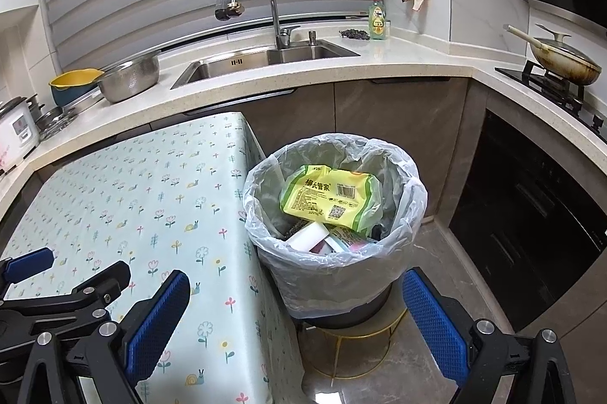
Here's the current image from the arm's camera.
Q1. Can you estimate how wide the yellow-green packet actually is, in millimetres?
A1. Looks like 89 mm.

Q2. I want to know how far the white block is from the camera. I need it in millimetres.
A2. Roughly 422 mm from the viewpoint.

